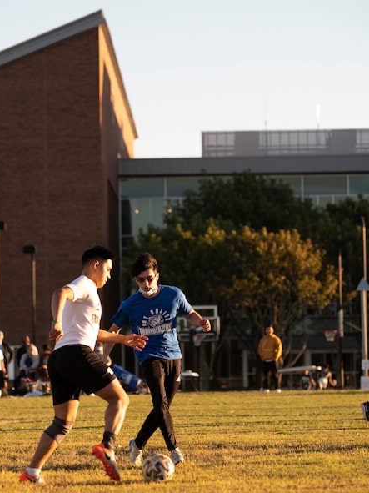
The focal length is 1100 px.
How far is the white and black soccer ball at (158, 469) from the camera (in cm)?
943.0
